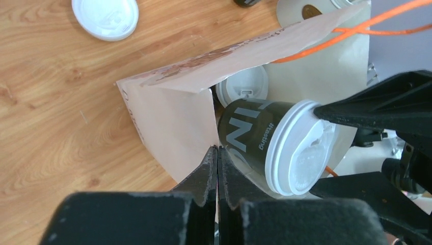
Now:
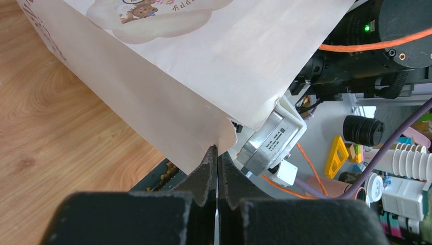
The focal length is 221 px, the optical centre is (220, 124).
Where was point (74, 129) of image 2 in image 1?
[129, 158]
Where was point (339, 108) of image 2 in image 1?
[376, 151]
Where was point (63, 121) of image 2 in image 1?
[122, 152]
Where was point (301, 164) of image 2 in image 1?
hidden
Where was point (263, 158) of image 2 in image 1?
moved
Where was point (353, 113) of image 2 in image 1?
[393, 155]
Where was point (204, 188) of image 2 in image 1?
on the gripper
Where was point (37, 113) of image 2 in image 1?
[106, 144]
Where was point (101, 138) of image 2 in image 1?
[147, 166]
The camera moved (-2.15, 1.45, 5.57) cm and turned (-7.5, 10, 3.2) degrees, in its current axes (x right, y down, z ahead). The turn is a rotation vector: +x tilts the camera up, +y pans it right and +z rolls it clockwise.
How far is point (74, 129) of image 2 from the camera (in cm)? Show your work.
Match in image 1: (129, 158)
Lens distortion: small
With the camera's turn undone = (129, 158) rotated by (7.5, -10, -3.2) degrees = (83, 137)
Shift in x = 83 - 74 = 9 px, too small to triangulate
Depth by eye ≈ 28.9 cm
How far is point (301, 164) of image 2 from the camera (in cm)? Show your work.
Match in image 1: hidden, so can't triangulate
Depth by eye ≈ 60.0 cm
